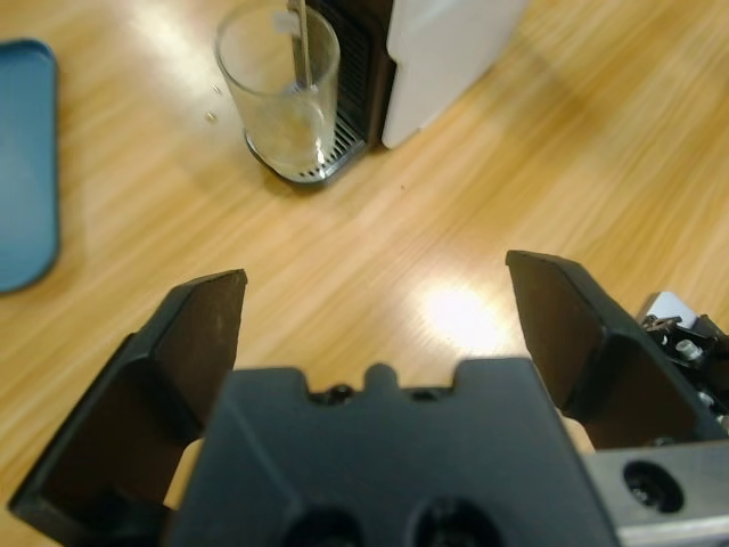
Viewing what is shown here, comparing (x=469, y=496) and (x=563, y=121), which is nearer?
(x=469, y=496)

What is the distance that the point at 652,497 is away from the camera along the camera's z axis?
0.161ft

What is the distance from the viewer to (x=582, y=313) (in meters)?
0.081

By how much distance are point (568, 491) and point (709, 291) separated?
16.64 inches

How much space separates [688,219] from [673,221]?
20mm

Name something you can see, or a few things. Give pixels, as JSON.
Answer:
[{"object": "glass", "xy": [279, 92]}]

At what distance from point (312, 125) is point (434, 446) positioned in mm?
229

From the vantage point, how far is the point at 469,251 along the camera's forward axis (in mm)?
304

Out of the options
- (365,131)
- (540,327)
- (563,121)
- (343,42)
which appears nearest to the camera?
(540,327)

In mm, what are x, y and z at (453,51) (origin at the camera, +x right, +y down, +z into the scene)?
(61, -182, 252)

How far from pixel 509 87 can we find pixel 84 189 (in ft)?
1.333

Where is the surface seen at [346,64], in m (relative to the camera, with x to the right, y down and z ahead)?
(-0.017, -0.160, 0.234)

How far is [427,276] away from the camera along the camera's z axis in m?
0.294

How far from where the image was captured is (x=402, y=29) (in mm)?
188

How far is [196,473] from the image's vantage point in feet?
0.150

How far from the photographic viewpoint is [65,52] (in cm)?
29.6

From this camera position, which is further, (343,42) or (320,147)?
(320,147)

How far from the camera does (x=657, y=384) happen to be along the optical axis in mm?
66
